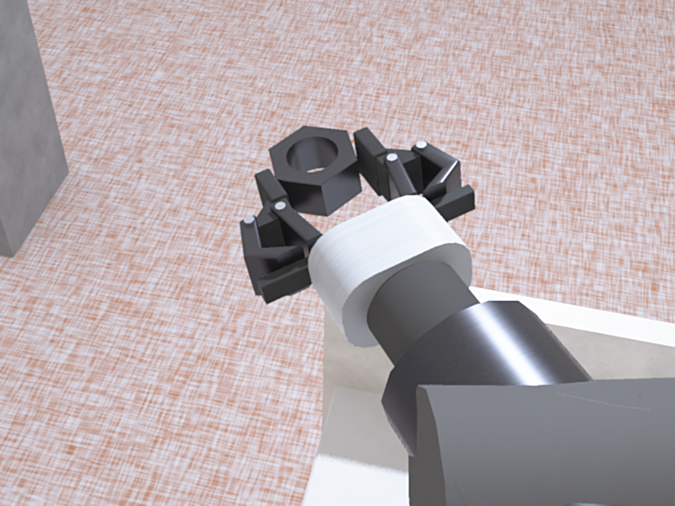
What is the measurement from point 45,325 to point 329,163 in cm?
123.8

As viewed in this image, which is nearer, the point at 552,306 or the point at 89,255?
the point at 552,306

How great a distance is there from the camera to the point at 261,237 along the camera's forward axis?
1.324ft

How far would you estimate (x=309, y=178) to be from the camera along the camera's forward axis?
1.378 feet

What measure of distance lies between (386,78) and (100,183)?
0.681m

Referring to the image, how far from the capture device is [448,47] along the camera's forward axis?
217.3cm

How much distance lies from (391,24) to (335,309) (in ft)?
6.411

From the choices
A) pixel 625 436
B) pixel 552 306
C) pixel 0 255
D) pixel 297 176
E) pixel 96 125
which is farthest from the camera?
pixel 96 125

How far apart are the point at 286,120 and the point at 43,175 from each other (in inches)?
20.47

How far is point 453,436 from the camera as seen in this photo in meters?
0.275

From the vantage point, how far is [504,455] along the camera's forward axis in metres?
0.271

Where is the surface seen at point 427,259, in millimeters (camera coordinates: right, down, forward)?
(36, 3, 369)

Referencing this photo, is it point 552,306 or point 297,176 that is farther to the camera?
point 552,306

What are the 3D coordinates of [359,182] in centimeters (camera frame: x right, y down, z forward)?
(1.0, -3.3, 43.4)

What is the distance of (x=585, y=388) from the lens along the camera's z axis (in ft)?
0.975

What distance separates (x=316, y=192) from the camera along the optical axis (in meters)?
0.420

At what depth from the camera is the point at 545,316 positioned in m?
0.633

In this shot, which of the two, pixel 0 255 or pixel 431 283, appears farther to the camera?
pixel 0 255

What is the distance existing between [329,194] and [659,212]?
1.517 metres

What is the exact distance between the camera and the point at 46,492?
4.461 ft

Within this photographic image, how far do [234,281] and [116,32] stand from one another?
2.785 feet

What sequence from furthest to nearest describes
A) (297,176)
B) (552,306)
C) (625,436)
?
1. (552,306)
2. (297,176)
3. (625,436)

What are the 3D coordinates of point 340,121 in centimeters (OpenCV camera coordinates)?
(0.6, -27.9, 197.2)
